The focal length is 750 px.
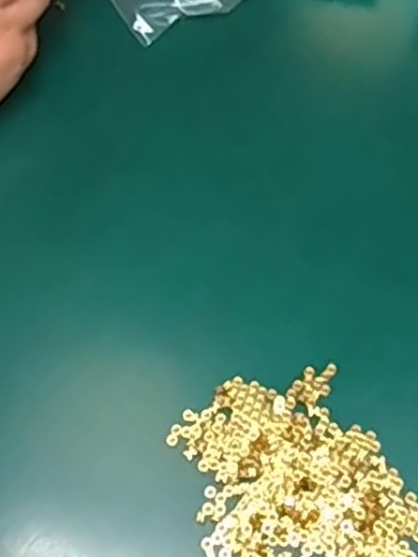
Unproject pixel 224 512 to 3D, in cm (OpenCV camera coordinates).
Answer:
(0.7, 10.8, 33.8)

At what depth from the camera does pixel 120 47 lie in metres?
0.507

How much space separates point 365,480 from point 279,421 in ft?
0.159

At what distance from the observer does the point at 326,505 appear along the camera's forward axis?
1.101 ft

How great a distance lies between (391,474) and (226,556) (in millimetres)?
86

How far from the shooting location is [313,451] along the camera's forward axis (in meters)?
0.349

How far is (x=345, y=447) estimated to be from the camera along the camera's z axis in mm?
352

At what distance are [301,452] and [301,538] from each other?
1.58 inches

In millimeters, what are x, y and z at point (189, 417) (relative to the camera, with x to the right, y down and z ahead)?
(-9, 69, 363)

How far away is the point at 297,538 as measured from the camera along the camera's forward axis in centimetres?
32.8

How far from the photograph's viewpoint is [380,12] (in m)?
0.526

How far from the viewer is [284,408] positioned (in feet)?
1.188

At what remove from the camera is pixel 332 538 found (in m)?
0.328

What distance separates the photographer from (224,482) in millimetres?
344

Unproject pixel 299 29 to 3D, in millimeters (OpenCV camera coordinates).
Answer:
(61, -167, 518)
